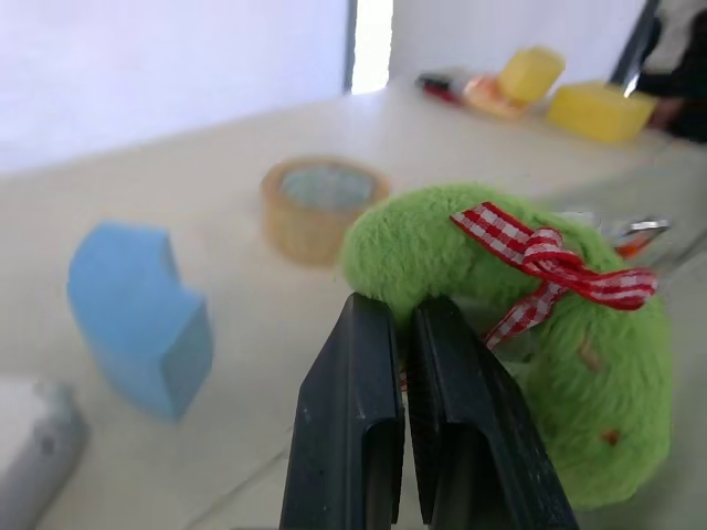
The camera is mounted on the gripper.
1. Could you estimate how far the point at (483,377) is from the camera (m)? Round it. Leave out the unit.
0.07
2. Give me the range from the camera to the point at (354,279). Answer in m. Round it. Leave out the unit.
0.09
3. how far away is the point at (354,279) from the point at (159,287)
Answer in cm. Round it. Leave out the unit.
18
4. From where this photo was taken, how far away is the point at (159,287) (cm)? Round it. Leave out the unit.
23
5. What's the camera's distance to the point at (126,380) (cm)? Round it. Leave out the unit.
22
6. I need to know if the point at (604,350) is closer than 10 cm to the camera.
yes
